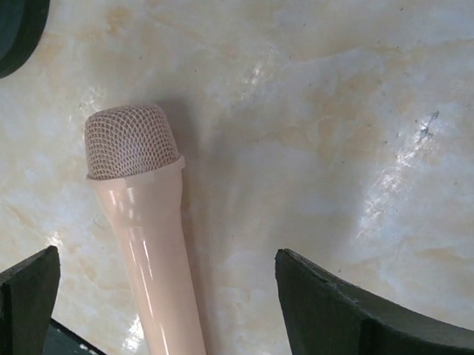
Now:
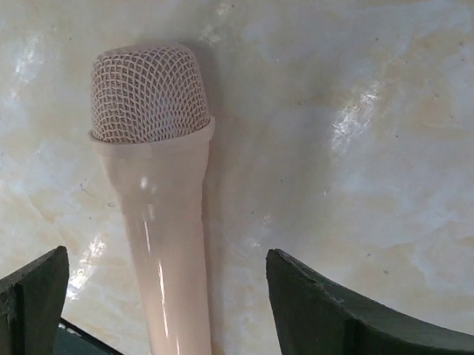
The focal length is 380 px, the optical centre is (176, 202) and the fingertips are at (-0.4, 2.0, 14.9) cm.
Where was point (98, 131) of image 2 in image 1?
[90, 171]
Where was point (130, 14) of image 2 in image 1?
[121, 84]
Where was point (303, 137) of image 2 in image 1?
[264, 168]
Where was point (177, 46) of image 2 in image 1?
[146, 104]
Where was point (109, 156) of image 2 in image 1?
[99, 190]
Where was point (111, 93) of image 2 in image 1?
[95, 142]
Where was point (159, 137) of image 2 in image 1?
[131, 173]
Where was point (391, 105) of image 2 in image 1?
[332, 135]
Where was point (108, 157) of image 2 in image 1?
[98, 191]
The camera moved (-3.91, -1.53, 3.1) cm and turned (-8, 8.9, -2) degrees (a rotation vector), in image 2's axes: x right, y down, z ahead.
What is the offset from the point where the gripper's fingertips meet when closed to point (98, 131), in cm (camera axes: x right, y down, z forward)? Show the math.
In image 1: (90, 171)
Lens distortion: small
With the camera's turn undone = (90, 171) rotated by (8, -8.9, 2) degrees = (24, 109)
Shift in x = 24 - 98 = -74 px
Pixels from centre = 24 - 176 = -152 px
Depth = (focal length × move right - pixels from centre × move ahead) / shift = (380 × (-3.91) - (-152) × 3.1) / (-74) = (-1485.8 - (-471.2)) / (-74) = -1014.6 / (-74) = 13.7 cm
Right of the camera = (x - centre x) × depth / focal length = (98 - 176) × 13.7 / 380 = -2.8 cm
Down from the camera = (y - centre y) × depth / focal length = (131 - 202) × 13.7 / 380 = -2.6 cm
Offset = (right, down, depth) - fingertips = (-2.8, -2.6, 13.7) - (-0.4, 2.0, 14.9) = (-2.4, -4.6, -1.2) cm
Between the fingers? no
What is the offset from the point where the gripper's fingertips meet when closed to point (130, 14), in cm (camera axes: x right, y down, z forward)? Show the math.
In image 1: (121, 84)
Lens distortion: small
With the camera's turn undone = (121, 84) rotated by (8, -8.9, 2) degrees = (59, 14)
Shift in x = 59 - 130 = -71 px
Pixels from centre = 59 - 176 = -117 px
Depth = (focal length × move right - pixels from centre × move ahead) / shift = (380 × (-3.91) - (-117) × 3.1) / (-71) = (-1485.8 - (-362.7)) / (-71) = -1123.1 / (-71) = 15.8 cm
Right of the camera ≈ -2.0 cm
Down from the camera ≈ -7.9 cm
Offset = (right, down, depth) - fingertips = (-2.0, -7.9, 15.8) - (-0.4, 2.0, 14.9) = (-1.6, -9.9, 0.9) cm
Between the fingers? no
